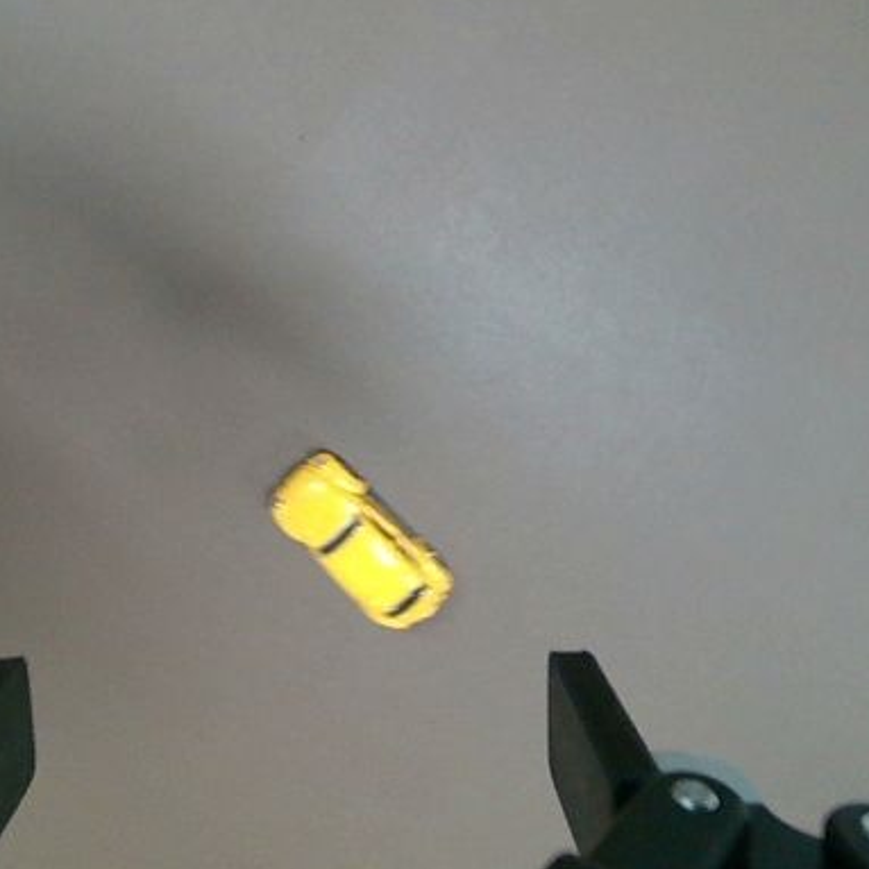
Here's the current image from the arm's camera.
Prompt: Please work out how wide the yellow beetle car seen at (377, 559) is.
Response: 45 millimetres

